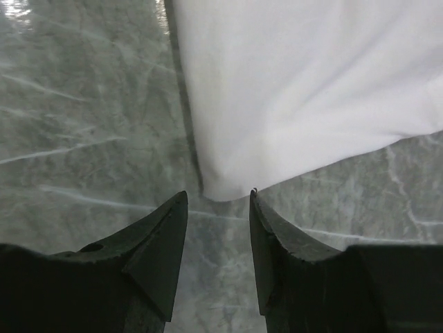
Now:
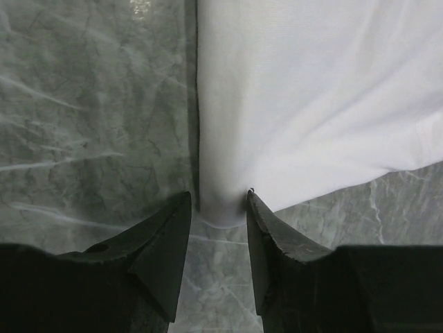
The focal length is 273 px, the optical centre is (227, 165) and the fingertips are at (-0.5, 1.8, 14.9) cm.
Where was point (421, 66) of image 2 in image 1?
[417, 21]
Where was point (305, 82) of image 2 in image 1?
[289, 53]
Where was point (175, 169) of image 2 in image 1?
[175, 149]
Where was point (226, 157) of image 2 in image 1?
[220, 134]
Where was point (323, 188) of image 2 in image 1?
[327, 158]
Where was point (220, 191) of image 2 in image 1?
[219, 167]
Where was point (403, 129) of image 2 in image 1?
[410, 92]
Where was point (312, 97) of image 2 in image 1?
[299, 68]
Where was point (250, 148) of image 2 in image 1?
[242, 124]
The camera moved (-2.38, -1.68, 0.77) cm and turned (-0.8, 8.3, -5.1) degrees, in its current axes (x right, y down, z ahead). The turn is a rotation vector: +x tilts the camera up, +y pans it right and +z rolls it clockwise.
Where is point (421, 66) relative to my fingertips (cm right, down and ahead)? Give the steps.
In image 1: (417, 21)
Lens distortion: small
Without the rotation = (417, 21) rotated by (0.8, -8.3, 5.1) degrees = (375, 43)
Parallax in x = 375 - 421 = -46 px
Pixels from centre = 375 - 227 = 148 px
Depth = (focal length * move right - pixels from centre * move ahead) / parallax = (273 * (-2.38) - 148 * 0.77) / (-46) = (-649.74 - 113.96) / (-46) = -763.7 / (-46) = 16.6 cm
Right of the camera ≈ 12.0 cm
Down from the camera ≈ -6.1 cm
Offset = (right, down, depth) - fingertips = (12.0, -6.1, 16.6) - (-0.5, 1.8, 14.9) = (12.5, -7.9, 1.7) cm
Between the fingers? no
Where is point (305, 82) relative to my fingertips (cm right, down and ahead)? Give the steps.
In image 1: (289, 53)
Lens distortion: small
Without the rotation = (289, 53) rotated by (0.8, -8.3, 5.1) degrees = (258, 55)
Parallax in x = 258 - 305 = -47 px
Pixels from centre = 258 - 227 = 31 px
Depth = (focal length * move right - pixels from centre * move ahead) / parallax = (273 * (-2.38) - 31 * 0.77) / (-47) = (-649.74 - 23.87) / (-47) = -673.61 / (-47) = 14.3 cm
Right of the camera = (x - centre x) * depth / focal length = (305 - 227) * 14.3 / 273 = 4.1 cm
Down from the camera = (y - centre y) * depth / focal length = (82 - 165) * 14.3 / 273 = -4.3 cm
Offset = (right, down, depth) - fingertips = (4.1, -4.3, 14.3) - (-0.5, 1.8, 14.9) = (4.6, -6.1, -0.6) cm
Between the fingers? no
